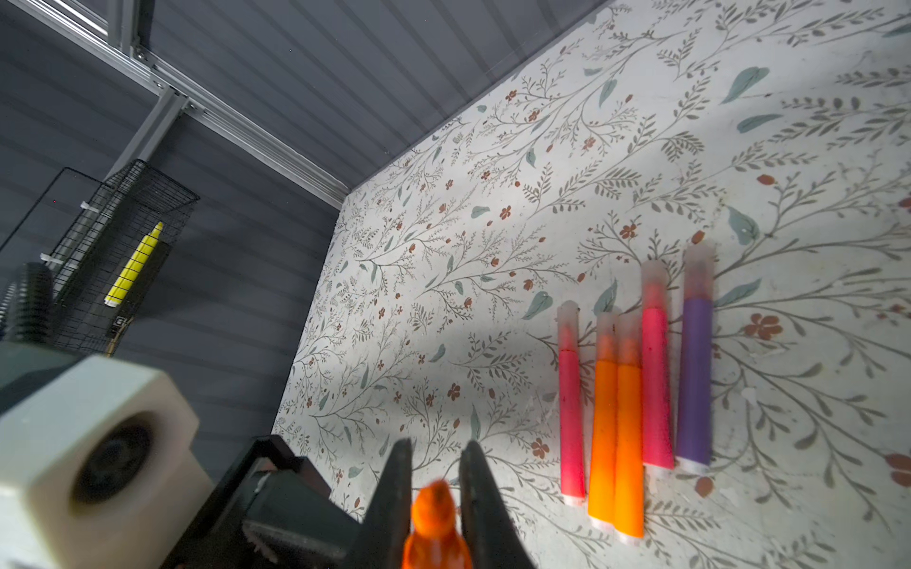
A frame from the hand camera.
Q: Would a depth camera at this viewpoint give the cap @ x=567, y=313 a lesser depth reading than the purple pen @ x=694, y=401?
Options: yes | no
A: no
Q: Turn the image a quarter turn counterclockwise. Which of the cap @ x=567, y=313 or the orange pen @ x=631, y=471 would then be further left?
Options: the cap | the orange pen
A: the cap
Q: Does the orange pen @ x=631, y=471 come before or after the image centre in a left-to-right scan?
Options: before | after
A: after
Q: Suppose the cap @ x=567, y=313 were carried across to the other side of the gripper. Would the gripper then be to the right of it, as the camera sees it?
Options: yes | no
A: yes
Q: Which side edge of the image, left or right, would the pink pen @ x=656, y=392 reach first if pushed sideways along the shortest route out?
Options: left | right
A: right
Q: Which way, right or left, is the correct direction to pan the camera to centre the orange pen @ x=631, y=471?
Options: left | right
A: right
